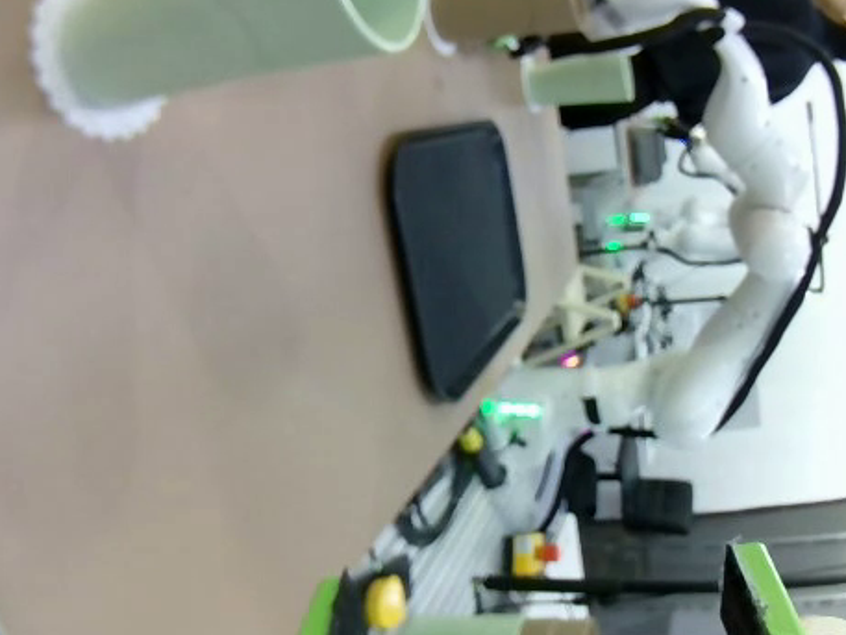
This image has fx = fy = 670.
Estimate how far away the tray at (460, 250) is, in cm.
70.2
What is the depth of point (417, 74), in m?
0.649
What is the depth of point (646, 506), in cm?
375.4
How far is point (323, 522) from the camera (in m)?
0.472
